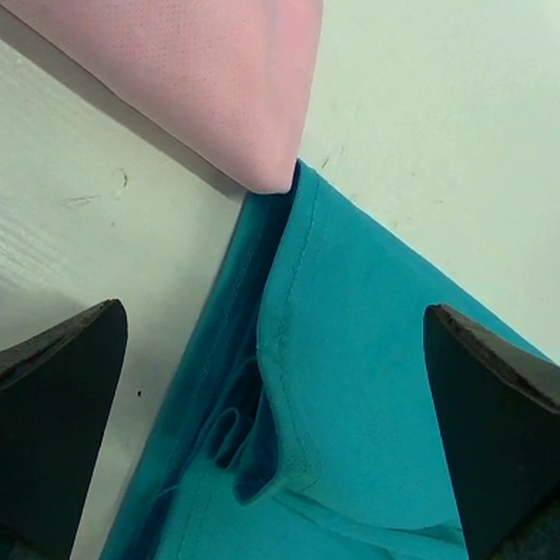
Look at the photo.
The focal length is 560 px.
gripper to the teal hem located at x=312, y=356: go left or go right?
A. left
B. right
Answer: B.
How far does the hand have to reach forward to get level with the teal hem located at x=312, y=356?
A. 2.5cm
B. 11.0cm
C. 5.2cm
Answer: A.
